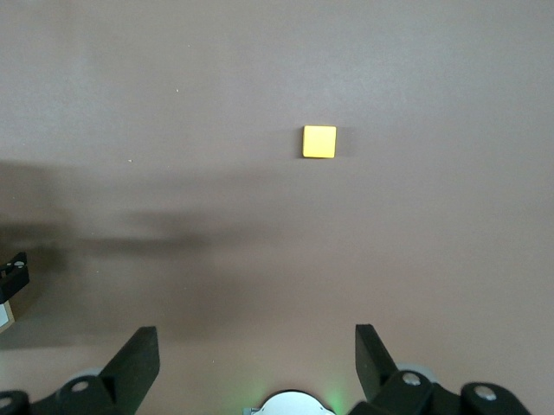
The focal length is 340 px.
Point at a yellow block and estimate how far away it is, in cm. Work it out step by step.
Pixel: (320, 137)
Opposite edges: (303, 141), (335, 142)
Size in pixels = √((335 - 303)² + (142 - 141)²) = 32 px
Physical size ≈ 5.2 cm
Depth = focal length · physical size / size in pixels = 340 · 5.2 / 32 = 55.2 cm
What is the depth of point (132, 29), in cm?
55.2
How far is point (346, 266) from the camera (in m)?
0.639
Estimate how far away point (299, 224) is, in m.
0.622
